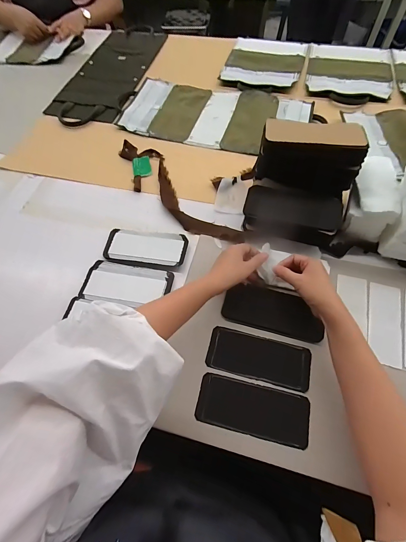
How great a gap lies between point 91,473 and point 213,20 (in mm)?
2855

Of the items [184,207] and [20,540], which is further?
[184,207]

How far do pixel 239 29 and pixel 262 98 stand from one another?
74.78 inches

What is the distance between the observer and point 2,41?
3.138 feet

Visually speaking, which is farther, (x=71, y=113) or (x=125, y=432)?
(x=71, y=113)

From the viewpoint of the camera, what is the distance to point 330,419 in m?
0.416

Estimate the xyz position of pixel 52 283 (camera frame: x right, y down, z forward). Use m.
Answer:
(-0.287, 0.024, 0.520)

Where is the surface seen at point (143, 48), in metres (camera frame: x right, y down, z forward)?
(-0.199, -0.744, 0.916)

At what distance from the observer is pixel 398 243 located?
1.595 ft

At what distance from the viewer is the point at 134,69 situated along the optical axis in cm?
86.8

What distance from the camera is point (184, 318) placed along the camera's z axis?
0.401 metres

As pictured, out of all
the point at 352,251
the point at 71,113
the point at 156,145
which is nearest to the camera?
the point at 352,251

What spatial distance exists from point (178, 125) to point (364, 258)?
57.3cm

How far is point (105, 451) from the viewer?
0.997ft

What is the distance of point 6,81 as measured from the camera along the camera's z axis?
0.881 meters

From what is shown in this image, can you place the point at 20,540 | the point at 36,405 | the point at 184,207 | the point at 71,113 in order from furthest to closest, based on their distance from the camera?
1. the point at 71,113
2. the point at 184,207
3. the point at 36,405
4. the point at 20,540

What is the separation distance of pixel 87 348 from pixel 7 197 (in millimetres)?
547

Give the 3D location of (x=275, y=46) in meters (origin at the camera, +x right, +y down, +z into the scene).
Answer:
(0.239, -0.738, 0.899)

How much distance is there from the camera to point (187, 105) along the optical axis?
0.779 metres

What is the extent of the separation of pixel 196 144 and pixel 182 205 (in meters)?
0.214

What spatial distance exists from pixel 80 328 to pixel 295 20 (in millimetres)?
1857

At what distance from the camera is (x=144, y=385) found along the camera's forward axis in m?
0.304

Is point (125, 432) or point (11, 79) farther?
point (11, 79)
